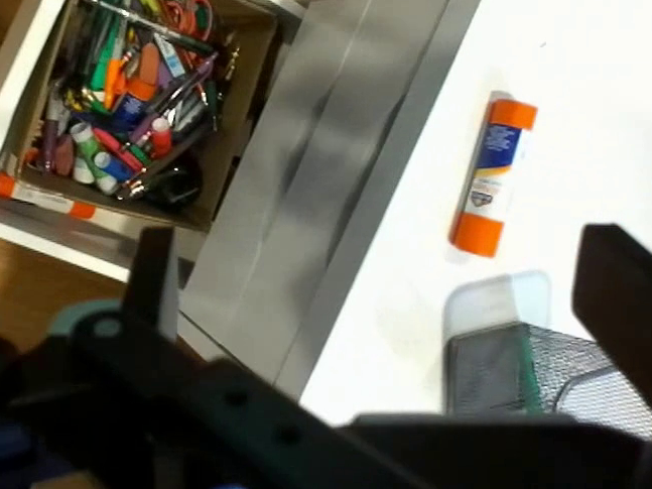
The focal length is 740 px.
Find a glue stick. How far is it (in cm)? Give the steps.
Pixel: (494, 177)
Edge pixels: (470, 253), (514, 100)
Span in pixels = √((514 - 470)² + (253 - 100)²) = 159 px
Actual span ≈ 10.9 cm
Distance = focal length · actual span / span in pixels = 740 · 10.9 / 159 = 50.7 cm
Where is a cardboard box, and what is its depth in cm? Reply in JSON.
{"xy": [239, 109], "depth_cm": 79.2}
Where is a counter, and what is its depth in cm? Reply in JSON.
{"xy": [635, 99], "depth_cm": 57.3}
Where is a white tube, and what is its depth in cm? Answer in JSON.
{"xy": [45, 198], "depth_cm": 71.3}
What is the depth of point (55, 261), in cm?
116.8
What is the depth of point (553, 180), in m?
0.547
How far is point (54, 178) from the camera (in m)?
0.726
